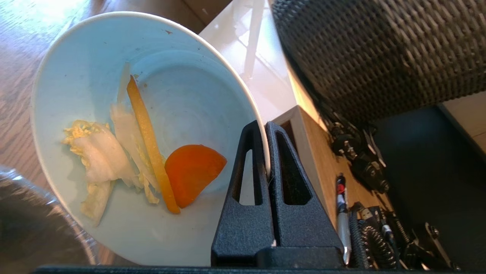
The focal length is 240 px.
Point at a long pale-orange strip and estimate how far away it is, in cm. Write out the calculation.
Pixel: (142, 117)
Edge pixels: (130, 80), (174, 213)
Apparent size = √((174 - 130)² + (213 - 80)²) = 140 px
True size ≈ 9.2 cm
Distance from the camera = focal length · true size / apparent size = 240 · 9.2 / 140 = 15.8 cm
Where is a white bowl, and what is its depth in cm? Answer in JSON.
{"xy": [199, 103], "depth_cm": 15.5}
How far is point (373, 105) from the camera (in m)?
0.423
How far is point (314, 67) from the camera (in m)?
0.415
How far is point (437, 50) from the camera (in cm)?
34.7
